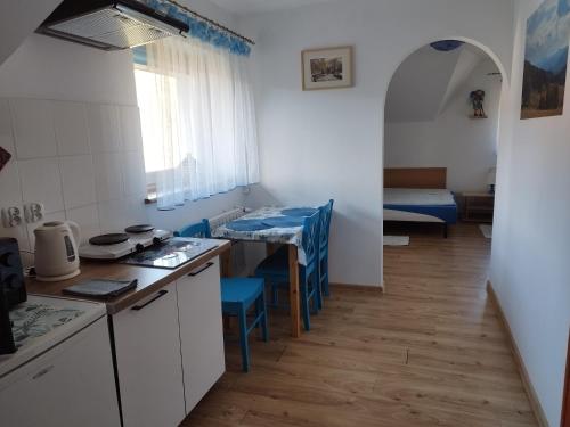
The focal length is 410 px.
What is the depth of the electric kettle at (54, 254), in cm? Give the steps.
Opposite edges: (56, 220), (56, 281)
True span ~ 24.0 cm
Span in pixels = 281 - 220 = 61 px
Distance from the camera = focal length * true span / span in pixels = 410 * 24.0 / 61 = 161.3 cm
